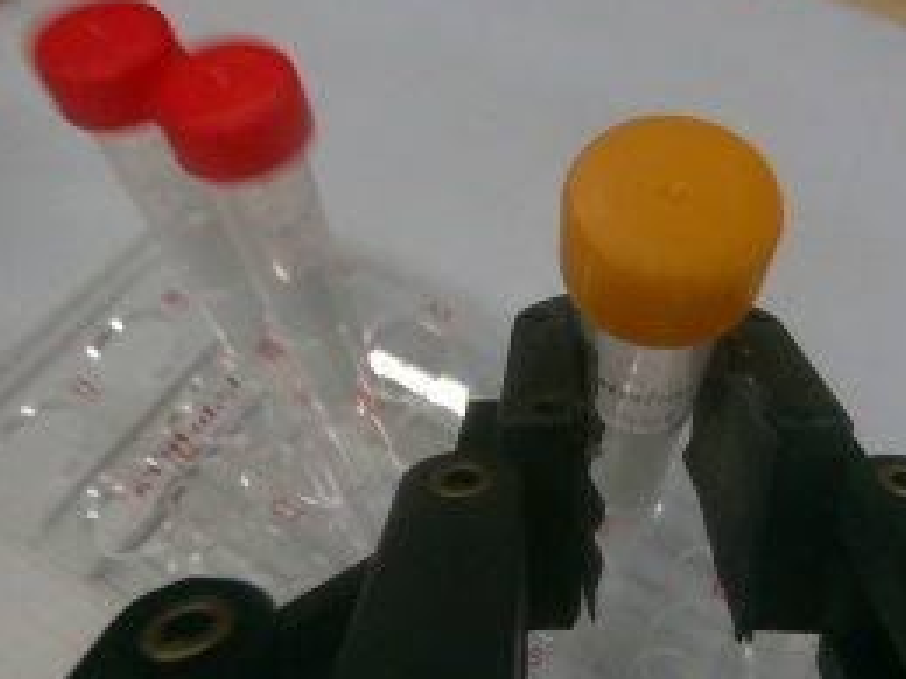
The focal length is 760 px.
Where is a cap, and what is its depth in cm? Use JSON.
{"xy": [236, 117], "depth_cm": 10.4}
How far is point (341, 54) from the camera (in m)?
0.312
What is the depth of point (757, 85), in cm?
30.7
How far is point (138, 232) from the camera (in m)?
0.256
